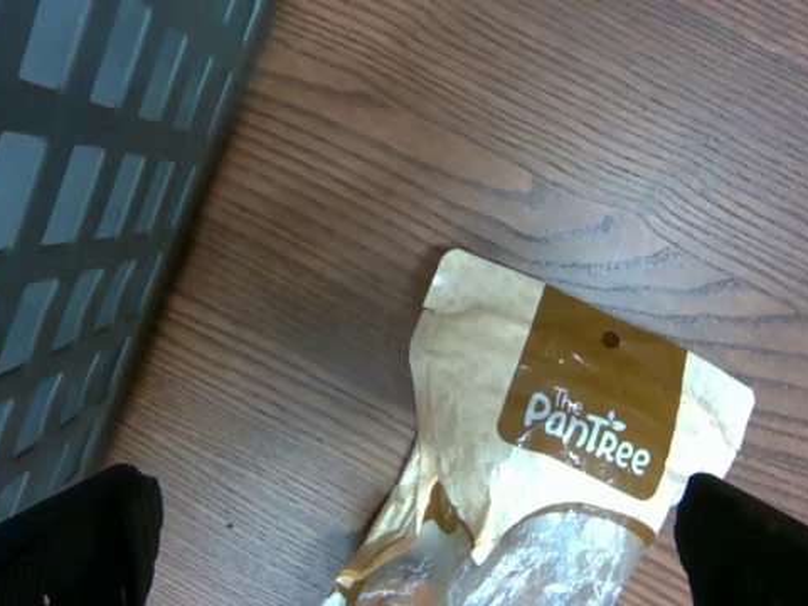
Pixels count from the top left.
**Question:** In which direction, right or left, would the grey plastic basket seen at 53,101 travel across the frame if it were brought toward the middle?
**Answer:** right

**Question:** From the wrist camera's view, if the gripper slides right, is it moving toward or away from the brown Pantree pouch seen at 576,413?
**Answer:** toward

